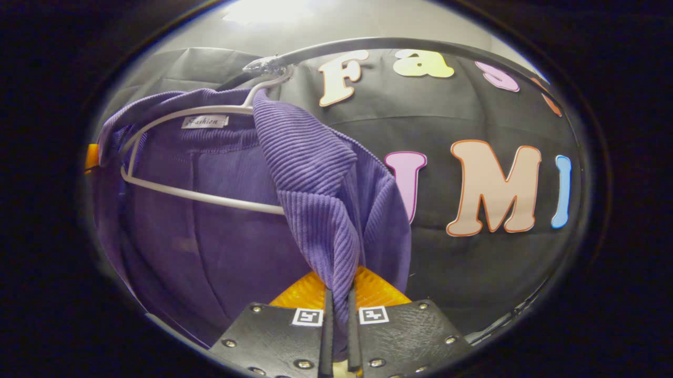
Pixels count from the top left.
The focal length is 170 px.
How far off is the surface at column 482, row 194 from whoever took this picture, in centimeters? 32.9 cm.
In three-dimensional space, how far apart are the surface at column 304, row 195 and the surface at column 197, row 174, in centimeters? 12.1 cm.
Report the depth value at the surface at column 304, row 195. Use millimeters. 105 mm.
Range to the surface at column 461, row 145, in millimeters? 337 mm.
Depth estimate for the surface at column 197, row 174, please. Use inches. 4.8 in.
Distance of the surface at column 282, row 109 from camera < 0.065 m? No.
